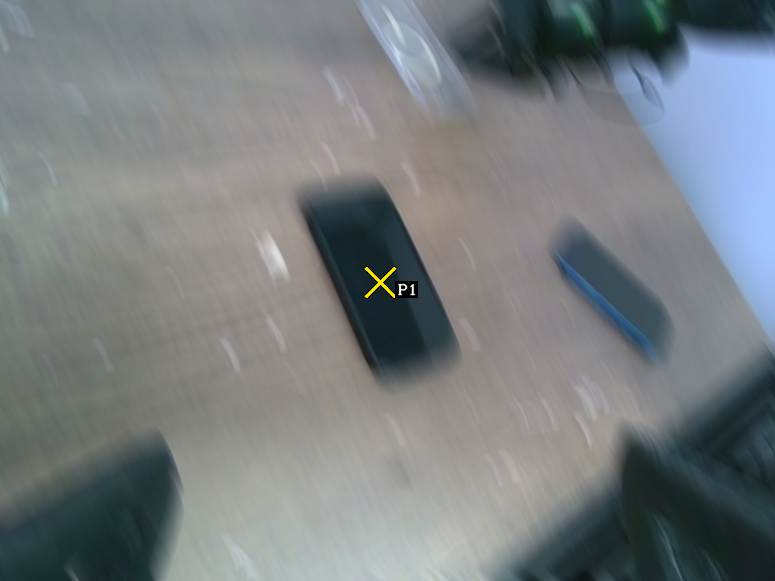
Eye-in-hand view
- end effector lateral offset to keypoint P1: Left by 0.010 meters.
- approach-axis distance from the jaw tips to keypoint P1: 0.257 meters.
